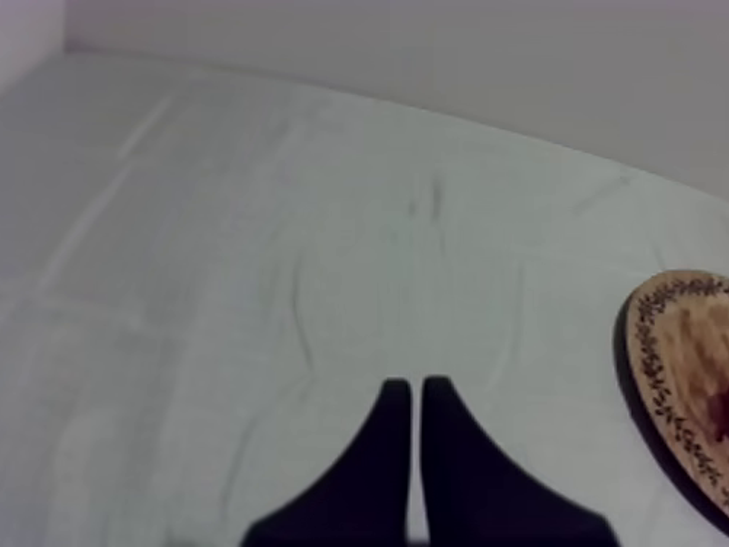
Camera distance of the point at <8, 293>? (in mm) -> 343mm
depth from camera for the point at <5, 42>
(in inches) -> 20.0in
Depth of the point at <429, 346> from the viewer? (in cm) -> 38.2cm
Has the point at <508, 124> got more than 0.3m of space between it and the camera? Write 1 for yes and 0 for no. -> 1
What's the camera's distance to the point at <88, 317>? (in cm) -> 34.4cm
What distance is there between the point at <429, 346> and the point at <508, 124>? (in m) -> 0.387m
